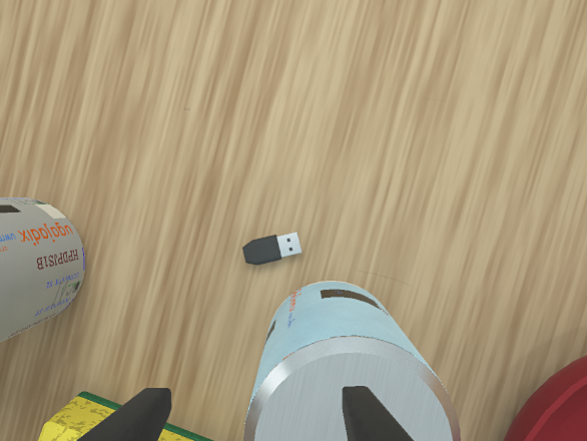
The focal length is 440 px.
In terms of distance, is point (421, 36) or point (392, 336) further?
point (421, 36)

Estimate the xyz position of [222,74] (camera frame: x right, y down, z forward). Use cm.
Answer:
(-4.1, -8.4, 24.9)

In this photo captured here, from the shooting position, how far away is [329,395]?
0.14m

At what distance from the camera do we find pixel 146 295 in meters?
0.26

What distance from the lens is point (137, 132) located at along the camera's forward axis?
0.25 m

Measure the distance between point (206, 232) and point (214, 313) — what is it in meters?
0.05

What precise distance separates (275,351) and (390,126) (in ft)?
0.48

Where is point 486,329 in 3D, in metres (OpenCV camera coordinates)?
(0.112, 0.063, 0.253)

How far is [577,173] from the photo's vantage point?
0.814 ft

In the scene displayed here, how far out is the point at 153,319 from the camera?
0.26 meters

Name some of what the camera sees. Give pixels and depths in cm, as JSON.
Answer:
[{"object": "can", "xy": [332, 357], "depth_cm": 14.4}, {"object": "plug", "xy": [271, 249], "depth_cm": 24.4}]

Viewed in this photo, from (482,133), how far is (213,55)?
0.16 metres

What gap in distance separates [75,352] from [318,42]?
23.0cm

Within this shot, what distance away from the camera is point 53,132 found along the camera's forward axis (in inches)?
9.93

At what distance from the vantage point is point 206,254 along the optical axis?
25.4 cm

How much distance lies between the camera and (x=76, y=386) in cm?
25.9

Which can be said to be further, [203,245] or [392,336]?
[203,245]
